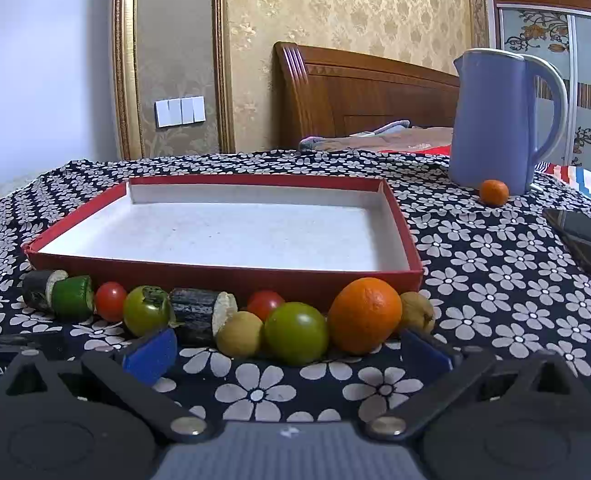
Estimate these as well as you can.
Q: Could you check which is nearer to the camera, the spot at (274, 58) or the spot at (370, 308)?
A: The spot at (370, 308).
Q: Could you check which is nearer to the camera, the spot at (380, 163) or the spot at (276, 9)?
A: The spot at (380, 163).
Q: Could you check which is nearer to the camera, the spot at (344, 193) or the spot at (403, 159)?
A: The spot at (344, 193).
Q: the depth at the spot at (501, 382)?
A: About 6.9 centimeters.
